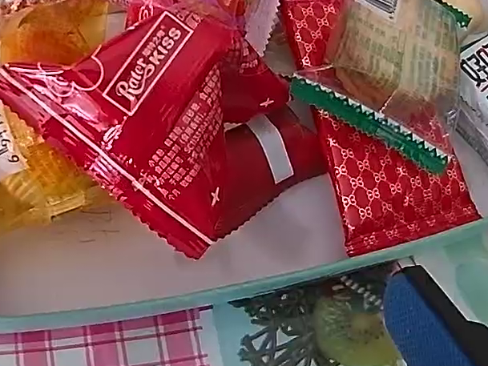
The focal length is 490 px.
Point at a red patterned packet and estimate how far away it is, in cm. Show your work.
Position in the image: (134, 112)
Opposite edges: (90, 174), (217, 21)
Apparent span = √((217 − 90)² + (174 − 21)²) = 199 px
Real span ≈ 5.5 cm
Distance from the camera = focal length × real span / apparent span = 490 × 5.5 / 199 = 13.5 cm
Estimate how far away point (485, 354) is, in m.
0.066
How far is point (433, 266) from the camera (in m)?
0.169
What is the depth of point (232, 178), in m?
0.176
